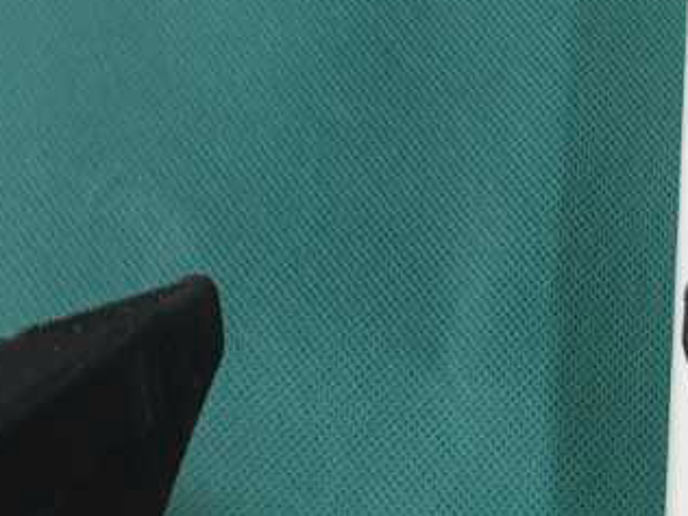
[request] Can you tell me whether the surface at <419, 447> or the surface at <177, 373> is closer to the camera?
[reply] surface at <177, 373>
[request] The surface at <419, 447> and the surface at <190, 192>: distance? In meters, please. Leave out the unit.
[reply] 0.062
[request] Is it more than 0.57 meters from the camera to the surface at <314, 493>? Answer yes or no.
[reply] no
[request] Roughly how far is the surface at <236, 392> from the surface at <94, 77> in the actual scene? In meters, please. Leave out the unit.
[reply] 0.064
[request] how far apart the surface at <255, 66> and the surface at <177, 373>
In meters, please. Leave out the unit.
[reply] 0.130
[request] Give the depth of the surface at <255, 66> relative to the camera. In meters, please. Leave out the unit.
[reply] 0.266
